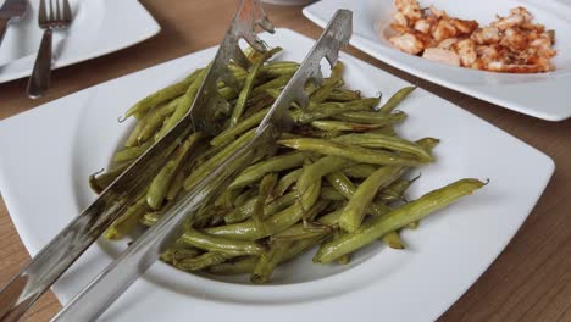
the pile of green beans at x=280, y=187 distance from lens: 47.1 cm
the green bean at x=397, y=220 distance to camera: 44.6 cm
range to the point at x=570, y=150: 56.0 cm
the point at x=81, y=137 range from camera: 49.8 cm
